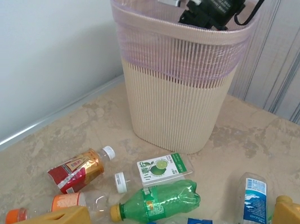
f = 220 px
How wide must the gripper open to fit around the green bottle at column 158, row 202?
That'd be about 2.3in.

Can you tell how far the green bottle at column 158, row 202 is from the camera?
Estimated at 14.9in.

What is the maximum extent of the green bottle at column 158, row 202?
Around 6.2in long.

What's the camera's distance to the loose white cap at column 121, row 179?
The camera is 16.5in from the loose white cap at column 121, row 179.

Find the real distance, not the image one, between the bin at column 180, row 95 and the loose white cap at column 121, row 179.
7.7in

